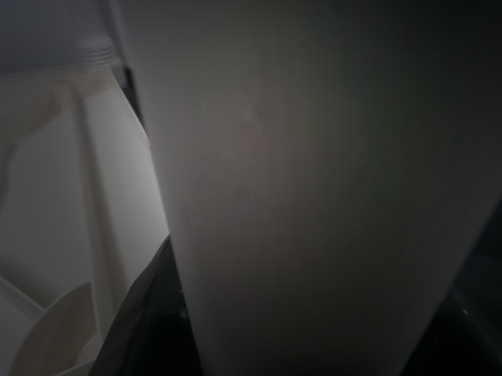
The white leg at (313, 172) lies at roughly 0.046 m from the camera.
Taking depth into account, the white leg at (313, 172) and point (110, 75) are 0.417 m apart.
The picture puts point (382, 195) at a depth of 0.048 m.
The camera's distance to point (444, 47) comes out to 0.039 m.
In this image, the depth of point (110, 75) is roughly 0.396 m.
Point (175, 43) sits 0.044 m from the camera.
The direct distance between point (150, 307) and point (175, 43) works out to 0.045 m.
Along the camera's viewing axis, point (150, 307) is 0.058 m out.
